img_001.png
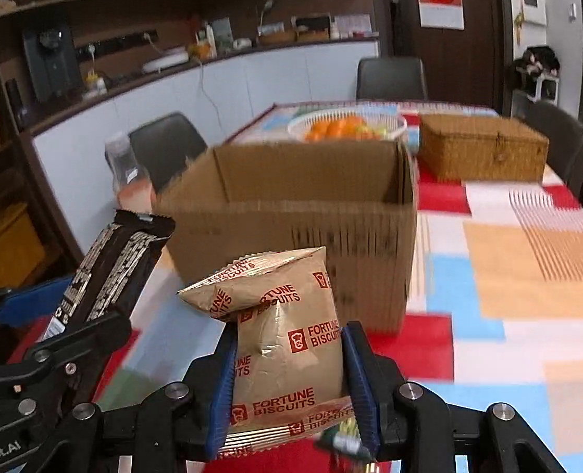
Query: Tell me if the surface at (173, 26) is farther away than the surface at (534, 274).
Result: Yep
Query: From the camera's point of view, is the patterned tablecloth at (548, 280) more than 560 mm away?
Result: Nope
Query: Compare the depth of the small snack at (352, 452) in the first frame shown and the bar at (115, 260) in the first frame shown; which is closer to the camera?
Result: The bar
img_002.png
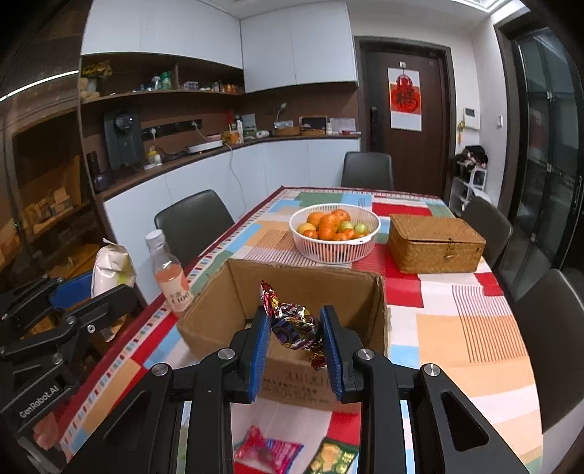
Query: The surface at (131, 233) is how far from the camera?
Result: Roughly 840 mm
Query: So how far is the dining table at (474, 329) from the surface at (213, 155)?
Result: Roughly 1559 mm
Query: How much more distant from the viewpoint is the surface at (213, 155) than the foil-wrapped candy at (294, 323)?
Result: Roughly 1209 mm
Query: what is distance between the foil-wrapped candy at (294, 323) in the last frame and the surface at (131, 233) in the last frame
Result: Roughly 1059 mm
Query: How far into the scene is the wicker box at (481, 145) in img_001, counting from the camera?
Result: Roughly 486 mm
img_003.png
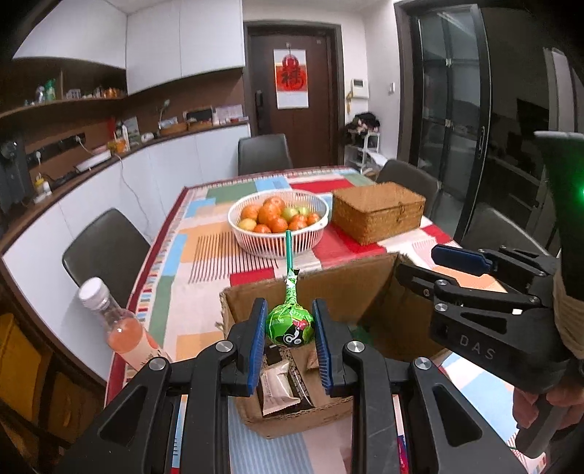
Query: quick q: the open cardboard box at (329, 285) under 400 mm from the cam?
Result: Yep
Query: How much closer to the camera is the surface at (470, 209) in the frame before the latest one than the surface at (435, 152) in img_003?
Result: 670 mm
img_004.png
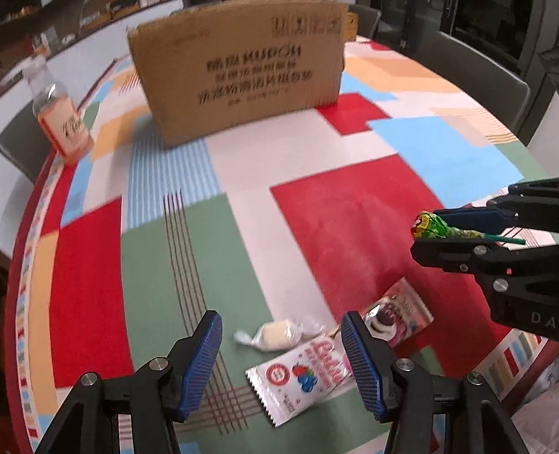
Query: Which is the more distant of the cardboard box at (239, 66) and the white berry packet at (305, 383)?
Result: The cardboard box
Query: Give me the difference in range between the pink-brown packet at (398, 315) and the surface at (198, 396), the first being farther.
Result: Roughly 72 mm
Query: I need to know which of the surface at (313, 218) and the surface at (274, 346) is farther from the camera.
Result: The surface at (313, 218)
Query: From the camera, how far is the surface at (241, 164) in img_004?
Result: Roughly 248 mm
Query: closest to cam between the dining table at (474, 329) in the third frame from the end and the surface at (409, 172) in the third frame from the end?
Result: The dining table at (474, 329) in the third frame from the end
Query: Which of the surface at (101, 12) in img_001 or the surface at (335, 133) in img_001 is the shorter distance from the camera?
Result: The surface at (335, 133) in img_001
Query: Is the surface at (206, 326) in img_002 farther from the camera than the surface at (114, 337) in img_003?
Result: Yep
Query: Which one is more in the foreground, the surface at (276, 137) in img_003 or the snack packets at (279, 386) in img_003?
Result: The snack packets at (279, 386) in img_003
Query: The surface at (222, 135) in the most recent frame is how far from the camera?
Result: Roughly 280 mm
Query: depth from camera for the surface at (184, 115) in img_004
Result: Roughly 244 mm
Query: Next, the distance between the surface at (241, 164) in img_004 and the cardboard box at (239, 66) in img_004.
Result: Roughly 108 mm
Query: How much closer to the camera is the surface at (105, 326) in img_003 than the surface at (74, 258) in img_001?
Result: 828 mm
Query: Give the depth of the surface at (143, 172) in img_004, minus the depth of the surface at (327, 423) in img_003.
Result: 57 mm
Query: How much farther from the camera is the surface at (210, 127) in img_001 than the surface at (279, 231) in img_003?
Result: 1159 mm
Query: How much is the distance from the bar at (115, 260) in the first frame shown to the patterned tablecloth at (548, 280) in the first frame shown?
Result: Roughly 448 mm
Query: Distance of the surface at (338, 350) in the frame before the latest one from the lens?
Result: Roughly 80 mm
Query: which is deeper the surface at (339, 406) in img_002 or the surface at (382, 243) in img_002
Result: The surface at (382, 243) in img_002
